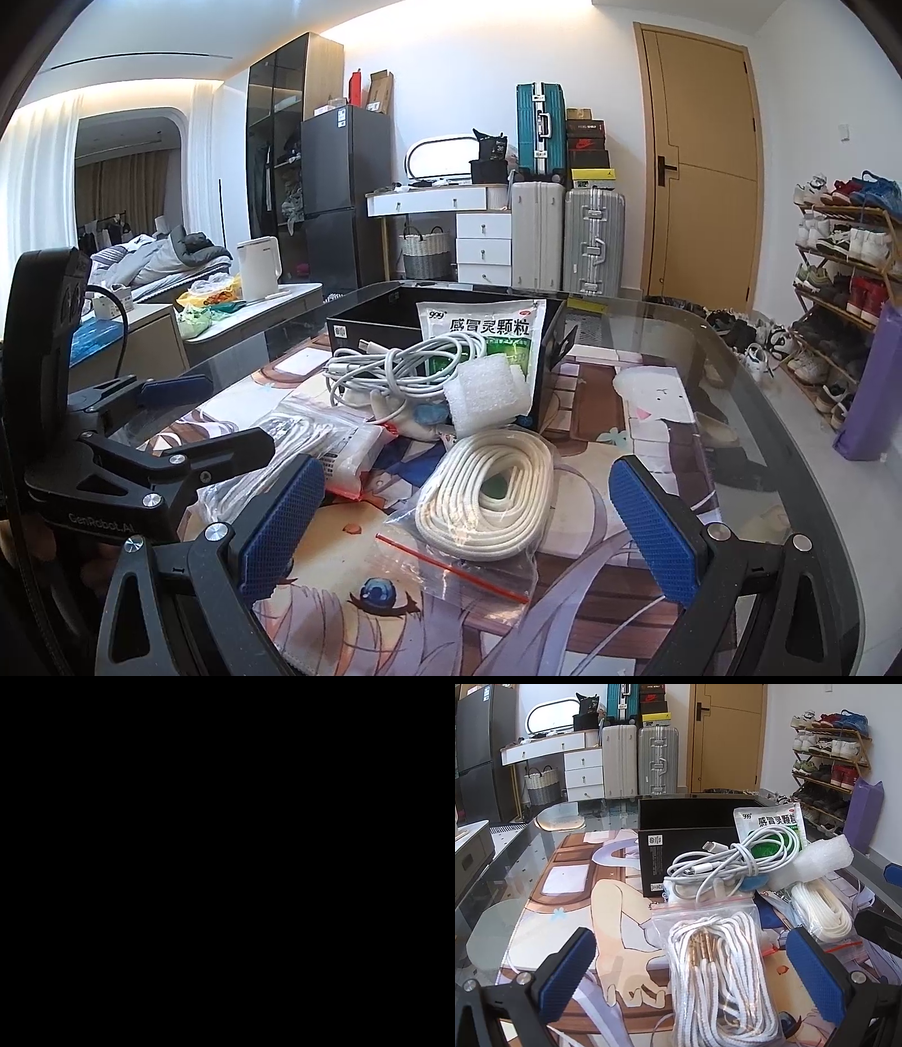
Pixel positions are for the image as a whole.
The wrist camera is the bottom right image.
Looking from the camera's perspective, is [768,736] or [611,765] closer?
[611,765]

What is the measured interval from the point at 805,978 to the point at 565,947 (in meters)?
0.105

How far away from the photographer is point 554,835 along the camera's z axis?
405 mm

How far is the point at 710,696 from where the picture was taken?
75.98 inches

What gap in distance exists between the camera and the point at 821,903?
176 mm

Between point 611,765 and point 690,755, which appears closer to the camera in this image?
point 611,765

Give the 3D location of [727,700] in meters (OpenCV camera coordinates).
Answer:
(0.506, -1.817, 1.976)

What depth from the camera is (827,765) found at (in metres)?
1.391

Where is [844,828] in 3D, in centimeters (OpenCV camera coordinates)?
(110.8, -24.3, 121.1)

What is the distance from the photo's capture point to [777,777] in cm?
223.1

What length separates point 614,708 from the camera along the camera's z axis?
4.955 ft

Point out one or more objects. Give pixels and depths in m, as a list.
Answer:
- shoe rack (827, 765): 1.381 m
- black box (689, 836): 0.203 m
- tabletop (508, 853): 0.328 m

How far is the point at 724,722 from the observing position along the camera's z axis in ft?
6.966

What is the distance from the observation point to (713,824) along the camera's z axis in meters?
0.322

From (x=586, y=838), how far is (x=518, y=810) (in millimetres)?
2162

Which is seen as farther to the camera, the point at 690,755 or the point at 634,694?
the point at 690,755

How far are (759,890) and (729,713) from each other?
256.9 centimetres

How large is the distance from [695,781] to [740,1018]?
101.33 inches
